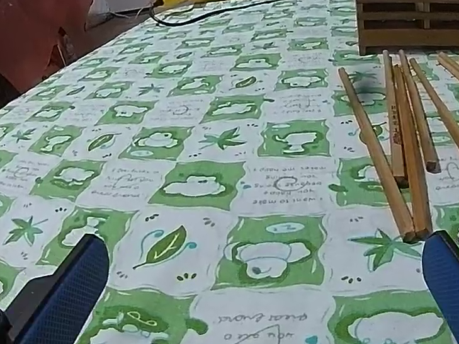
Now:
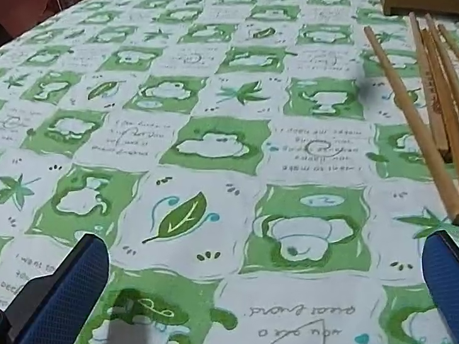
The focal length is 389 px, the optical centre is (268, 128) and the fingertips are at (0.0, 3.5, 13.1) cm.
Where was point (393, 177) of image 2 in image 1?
[351, 204]
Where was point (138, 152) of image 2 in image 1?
[130, 195]
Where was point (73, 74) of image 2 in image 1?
[75, 128]
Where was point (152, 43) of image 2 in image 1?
[145, 97]
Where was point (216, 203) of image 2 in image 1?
[195, 233]
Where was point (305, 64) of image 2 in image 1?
[280, 109]
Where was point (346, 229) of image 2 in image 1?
[304, 250]
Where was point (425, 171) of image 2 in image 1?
[381, 197]
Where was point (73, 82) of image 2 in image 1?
[75, 136]
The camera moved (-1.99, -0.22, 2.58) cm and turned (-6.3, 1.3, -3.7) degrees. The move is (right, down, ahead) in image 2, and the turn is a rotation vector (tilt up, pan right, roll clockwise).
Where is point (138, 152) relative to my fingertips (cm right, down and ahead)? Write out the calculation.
Match in image 1: (130, 195)
Lens distortion: too large to triangulate
Depth by eye: about 17.7 cm
Right of the camera: about -6.2 cm
Down from the camera: about 1.2 cm
Offset = (right, down, depth) - fingertips = (-6.2, 1.2, 17.7) - (0.0, 3.5, 13.1) = (-6.2, -2.3, 4.6) cm
Between the fingers? no
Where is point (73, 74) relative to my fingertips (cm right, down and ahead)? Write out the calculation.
Match in image 1: (75, 128)
Lens distortion: too large to triangulate
Depth by eye: about 25.8 cm
Right of the camera: about -14.3 cm
Down from the camera: about -4.0 cm
Offset = (right, down, depth) - fingertips = (-14.3, -4.0, 25.8) - (0.0, 3.5, 13.1) = (-14.3, -7.5, 12.7) cm
Between the fingers? no
